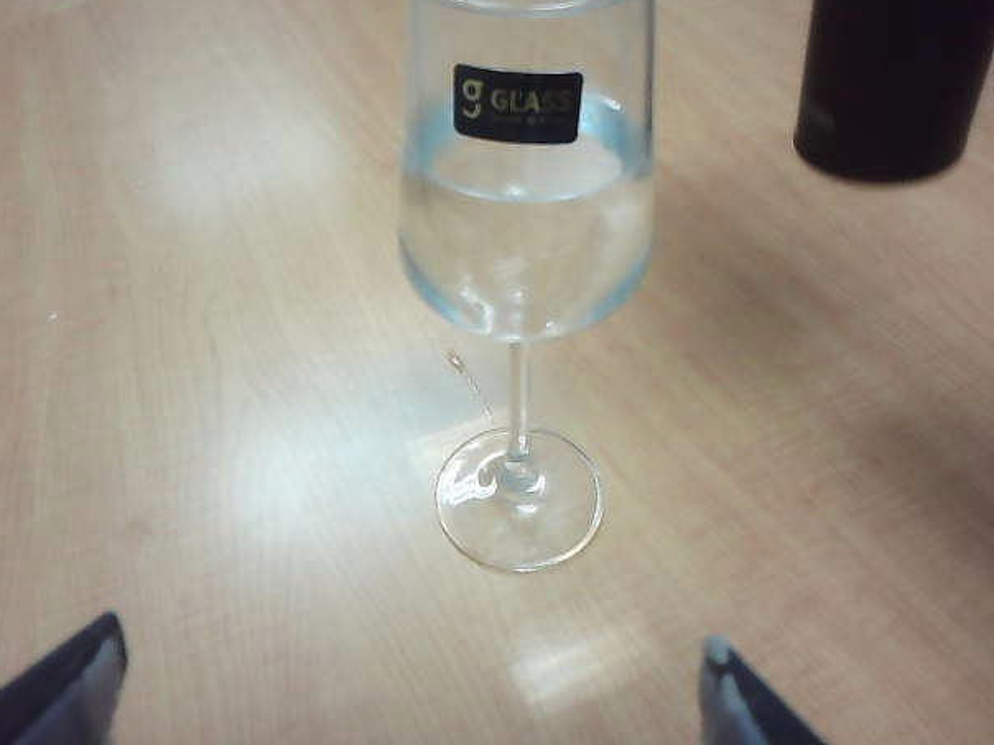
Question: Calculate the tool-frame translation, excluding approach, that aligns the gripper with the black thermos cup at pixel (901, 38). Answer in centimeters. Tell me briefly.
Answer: Go 15.6 cm right and 4.8 cm up.

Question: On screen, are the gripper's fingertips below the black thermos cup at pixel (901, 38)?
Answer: Yes.

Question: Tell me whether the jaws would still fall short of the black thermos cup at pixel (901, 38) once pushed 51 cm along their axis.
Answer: No.

